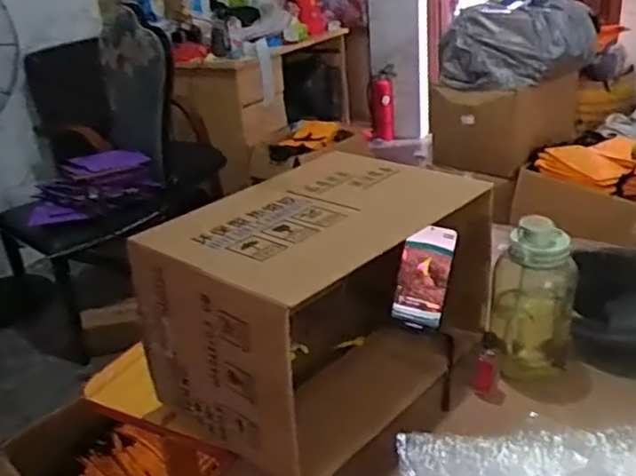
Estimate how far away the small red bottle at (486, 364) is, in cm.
84.7
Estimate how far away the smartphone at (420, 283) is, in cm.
94.4
